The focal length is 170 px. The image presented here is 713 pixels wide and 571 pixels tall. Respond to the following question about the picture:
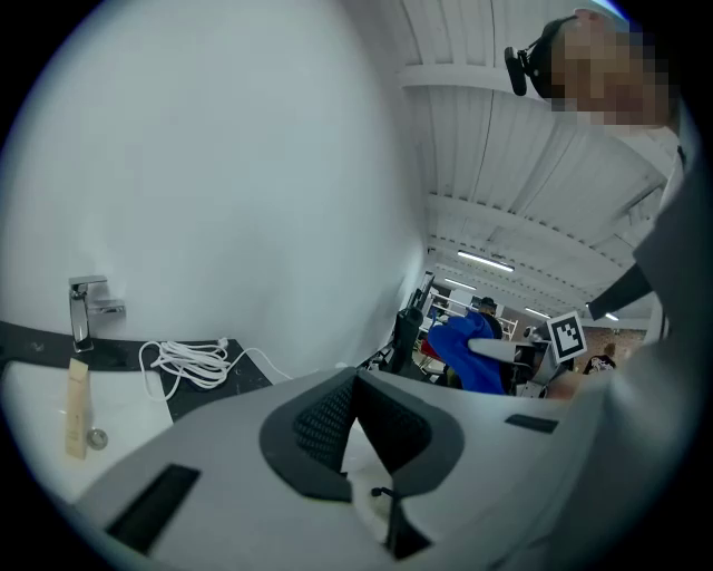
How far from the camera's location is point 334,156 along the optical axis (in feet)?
3.35

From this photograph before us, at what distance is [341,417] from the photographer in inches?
3.31

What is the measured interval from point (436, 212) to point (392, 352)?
3.45 metres

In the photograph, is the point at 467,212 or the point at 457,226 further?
the point at 457,226

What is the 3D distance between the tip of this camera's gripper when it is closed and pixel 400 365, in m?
2.48

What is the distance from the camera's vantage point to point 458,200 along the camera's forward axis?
307.2cm

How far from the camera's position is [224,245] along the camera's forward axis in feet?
2.19

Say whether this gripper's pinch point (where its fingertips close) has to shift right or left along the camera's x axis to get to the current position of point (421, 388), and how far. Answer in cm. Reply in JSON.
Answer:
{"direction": "right", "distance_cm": 2.5}

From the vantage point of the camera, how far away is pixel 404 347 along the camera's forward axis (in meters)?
2.29

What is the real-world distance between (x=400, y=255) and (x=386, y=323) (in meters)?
1.56

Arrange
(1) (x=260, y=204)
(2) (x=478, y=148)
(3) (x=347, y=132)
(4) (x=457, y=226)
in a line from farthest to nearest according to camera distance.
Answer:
(4) (x=457, y=226)
(2) (x=478, y=148)
(3) (x=347, y=132)
(1) (x=260, y=204)

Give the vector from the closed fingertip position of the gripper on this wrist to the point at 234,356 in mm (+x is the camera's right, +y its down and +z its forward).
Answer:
(-612, 287, 564)

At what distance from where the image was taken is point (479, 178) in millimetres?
2250

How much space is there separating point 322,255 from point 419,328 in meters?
1.68

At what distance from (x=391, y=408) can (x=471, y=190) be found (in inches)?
150.47

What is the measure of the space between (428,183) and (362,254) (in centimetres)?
252.0

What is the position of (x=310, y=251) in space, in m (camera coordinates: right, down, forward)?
(-0.353, -0.253, 1.179)

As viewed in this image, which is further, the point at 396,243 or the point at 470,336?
the point at 396,243

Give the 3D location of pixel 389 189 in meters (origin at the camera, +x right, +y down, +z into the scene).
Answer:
(0.368, -1.181, 1.858)

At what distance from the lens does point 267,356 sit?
1108 mm

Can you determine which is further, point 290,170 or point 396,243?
point 396,243

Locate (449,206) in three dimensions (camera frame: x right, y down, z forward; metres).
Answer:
(2.031, -1.787, 3.311)

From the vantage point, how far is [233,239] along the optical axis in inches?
27.29

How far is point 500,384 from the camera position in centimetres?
18.6

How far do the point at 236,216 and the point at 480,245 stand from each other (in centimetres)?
582.4

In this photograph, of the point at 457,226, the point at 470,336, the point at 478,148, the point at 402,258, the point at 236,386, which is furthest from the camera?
the point at 457,226

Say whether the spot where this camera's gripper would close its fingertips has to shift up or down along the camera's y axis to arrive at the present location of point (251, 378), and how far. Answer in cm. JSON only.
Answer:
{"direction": "down", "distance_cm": 34.5}
